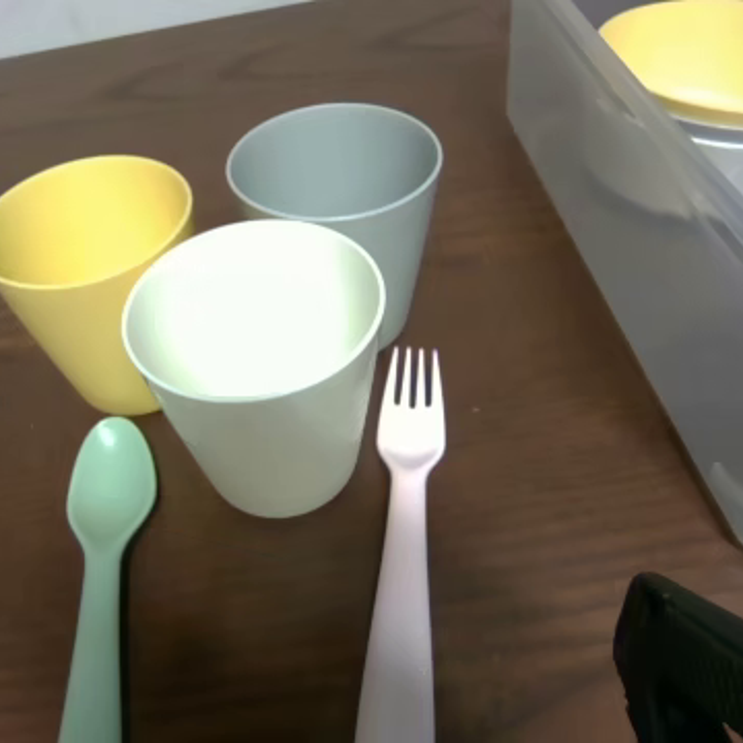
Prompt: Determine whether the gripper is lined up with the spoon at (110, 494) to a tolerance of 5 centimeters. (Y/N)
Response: N

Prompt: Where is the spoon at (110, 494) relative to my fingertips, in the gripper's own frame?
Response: 6.5 centimeters left / 7.8 centimeters down / 13.2 centimeters forward

